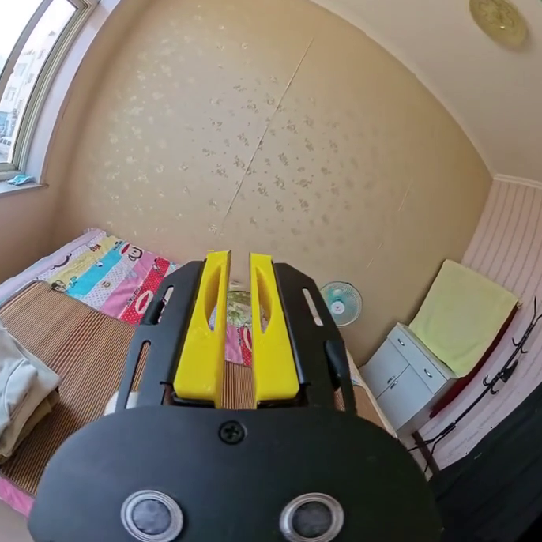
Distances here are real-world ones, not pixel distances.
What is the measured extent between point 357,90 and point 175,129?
147.8 cm

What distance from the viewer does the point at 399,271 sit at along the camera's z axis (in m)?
2.130

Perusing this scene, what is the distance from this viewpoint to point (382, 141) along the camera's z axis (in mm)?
1574

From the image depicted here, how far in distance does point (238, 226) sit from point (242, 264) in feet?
0.976

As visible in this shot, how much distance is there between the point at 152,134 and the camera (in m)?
1.250

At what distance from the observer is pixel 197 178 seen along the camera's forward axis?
1.454 meters

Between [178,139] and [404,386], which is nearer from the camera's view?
[178,139]

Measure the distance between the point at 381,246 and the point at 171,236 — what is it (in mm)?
1845

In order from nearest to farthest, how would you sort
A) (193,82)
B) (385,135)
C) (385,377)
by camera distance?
1. (193,82)
2. (385,135)
3. (385,377)

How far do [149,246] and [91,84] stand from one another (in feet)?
4.587

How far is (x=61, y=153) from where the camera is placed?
3.341ft

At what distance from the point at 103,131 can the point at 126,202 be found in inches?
23.65

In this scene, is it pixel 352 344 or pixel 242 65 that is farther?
pixel 352 344

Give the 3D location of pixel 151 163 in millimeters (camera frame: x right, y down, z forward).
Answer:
(-850, -772, 1331)

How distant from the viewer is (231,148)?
1.419 meters

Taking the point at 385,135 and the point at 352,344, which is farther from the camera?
the point at 352,344

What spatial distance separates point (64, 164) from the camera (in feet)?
3.590

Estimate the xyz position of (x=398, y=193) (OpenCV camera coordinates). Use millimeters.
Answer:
(1186, -679, 1793)

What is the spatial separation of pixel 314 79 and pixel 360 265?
1634 mm

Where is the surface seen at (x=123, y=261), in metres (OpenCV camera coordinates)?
(-0.997, -0.058, 1.295)

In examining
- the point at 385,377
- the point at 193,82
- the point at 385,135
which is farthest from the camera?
the point at 385,377

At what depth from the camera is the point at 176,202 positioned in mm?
1483

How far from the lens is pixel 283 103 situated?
4.417 feet
